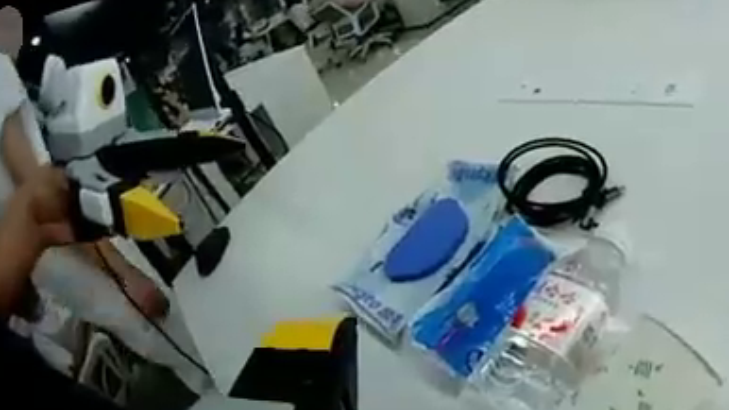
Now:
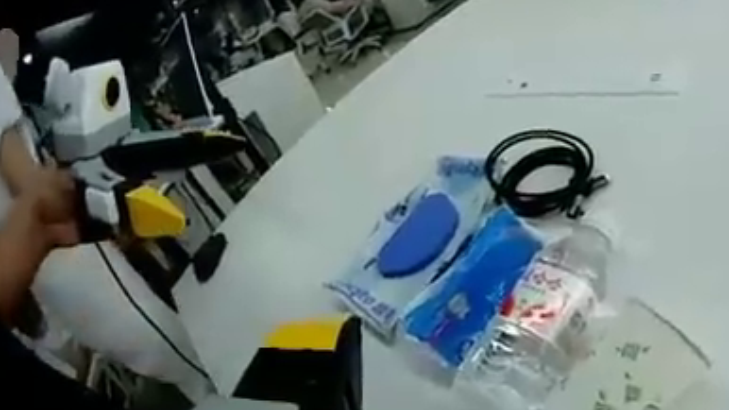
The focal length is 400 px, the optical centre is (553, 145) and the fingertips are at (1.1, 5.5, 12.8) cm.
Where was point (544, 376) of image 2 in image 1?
[554, 390]
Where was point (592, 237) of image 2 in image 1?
[605, 250]
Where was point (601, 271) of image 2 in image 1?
[614, 284]
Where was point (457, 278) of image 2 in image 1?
[468, 287]
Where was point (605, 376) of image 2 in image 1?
[617, 393]
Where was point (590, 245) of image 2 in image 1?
[604, 261]
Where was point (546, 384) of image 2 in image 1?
[556, 397]
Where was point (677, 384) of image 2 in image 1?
[688, 401]
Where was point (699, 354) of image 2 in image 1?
[711, 371]
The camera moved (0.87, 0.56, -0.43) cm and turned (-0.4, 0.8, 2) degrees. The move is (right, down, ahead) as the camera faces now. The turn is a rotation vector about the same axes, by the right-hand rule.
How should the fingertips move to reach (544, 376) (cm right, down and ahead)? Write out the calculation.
Match in image 1: (554, 390)
Lens distortion: too large to triangulate
Depth ~ 23.0 cm
Right of the camera ~ -0.5 cm
Down from the camera ~ 15.1 cm
From the fingertips = (right, down, depth) - fingertips = (-0.5, 15.1, 23.0) - (1.1, 5.5, 12.8) = (-1.6, 9.6, 10.2) cm
Between the fingers? no
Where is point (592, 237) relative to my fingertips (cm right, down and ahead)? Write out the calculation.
Match in image 1: (605, 250)
Lens distortion: too large to triangulate
Depth ~ 31.1 cm
Right of the camera ~ 3.1 cm
Down from the camera ~ 7.3 cm
From the fingertips = (right, down, depth) - fingertips = (3.1, 7.3, 31.1) - (1.1, 5.5, 12.8) = (2.0, 1.8, 18.3) cm
Between the fingers? no
